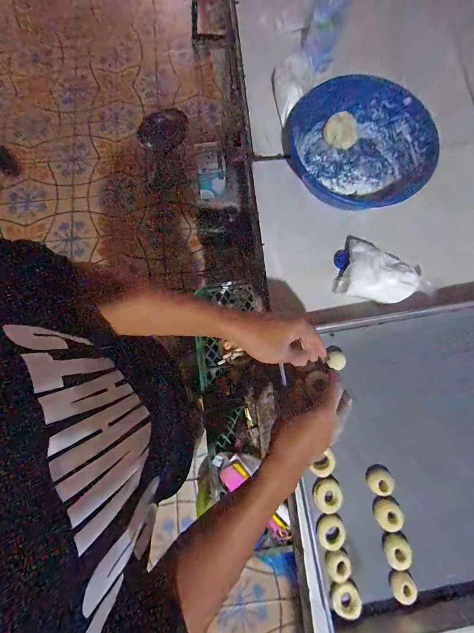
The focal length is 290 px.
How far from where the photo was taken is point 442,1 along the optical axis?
51.2 centimetres

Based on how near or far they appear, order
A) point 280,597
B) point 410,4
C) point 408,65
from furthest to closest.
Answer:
point 280,597 → point 408,65 → point 410,4

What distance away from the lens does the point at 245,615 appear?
126.6 centimetres

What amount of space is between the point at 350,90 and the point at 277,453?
2.130 feet

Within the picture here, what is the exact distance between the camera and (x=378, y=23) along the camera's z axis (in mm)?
542

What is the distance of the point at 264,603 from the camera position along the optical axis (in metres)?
1.27

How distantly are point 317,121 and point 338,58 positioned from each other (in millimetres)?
151

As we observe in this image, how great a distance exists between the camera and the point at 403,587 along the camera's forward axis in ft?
1.44

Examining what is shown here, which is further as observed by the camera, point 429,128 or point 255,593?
point 255,593

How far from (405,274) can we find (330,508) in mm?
404

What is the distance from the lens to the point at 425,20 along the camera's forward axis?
1.760 feet

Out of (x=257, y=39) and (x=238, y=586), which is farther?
(x=238, y=586)

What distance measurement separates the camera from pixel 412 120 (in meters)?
0.55

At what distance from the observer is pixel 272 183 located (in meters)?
0.63

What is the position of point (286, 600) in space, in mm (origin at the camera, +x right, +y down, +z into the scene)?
(215, 1231, 1241)

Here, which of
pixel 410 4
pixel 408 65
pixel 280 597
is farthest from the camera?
pixel 280 597

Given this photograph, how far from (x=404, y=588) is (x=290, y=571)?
109.1cm

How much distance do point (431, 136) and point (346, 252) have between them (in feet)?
0.88

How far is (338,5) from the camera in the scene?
51.4 centimetres

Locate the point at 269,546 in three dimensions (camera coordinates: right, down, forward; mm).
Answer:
(68, 481, 599)

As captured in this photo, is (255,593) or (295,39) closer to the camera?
(295,39)

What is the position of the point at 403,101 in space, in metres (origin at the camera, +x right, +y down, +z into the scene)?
(0.313, -0.403, 0.537)

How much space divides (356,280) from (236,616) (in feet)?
5.27
